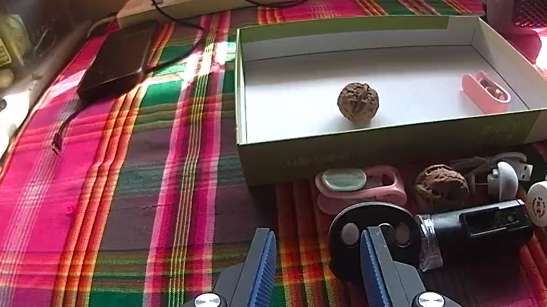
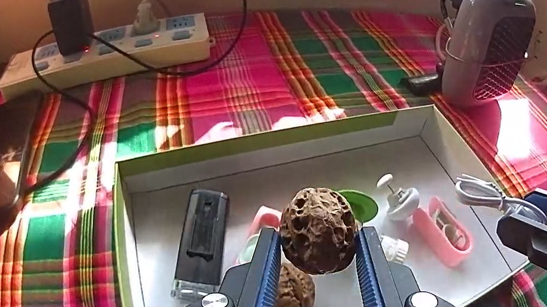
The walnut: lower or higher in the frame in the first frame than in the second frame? higher
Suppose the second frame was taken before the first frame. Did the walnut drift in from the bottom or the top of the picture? the bottom
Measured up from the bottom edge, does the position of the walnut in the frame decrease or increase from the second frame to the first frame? increase
